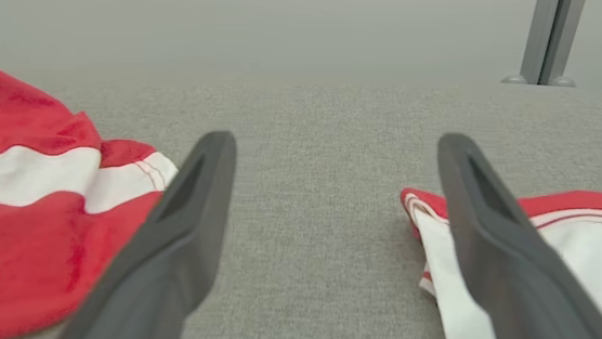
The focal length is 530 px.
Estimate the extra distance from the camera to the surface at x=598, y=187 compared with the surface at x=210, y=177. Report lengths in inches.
8.3 inches

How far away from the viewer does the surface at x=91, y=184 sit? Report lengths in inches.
11.8 inches

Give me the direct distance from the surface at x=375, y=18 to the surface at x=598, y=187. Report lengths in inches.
18.3 inches

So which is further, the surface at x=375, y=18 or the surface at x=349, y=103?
the surface at x=375, y=18

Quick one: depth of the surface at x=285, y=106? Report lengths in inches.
15.5 inches

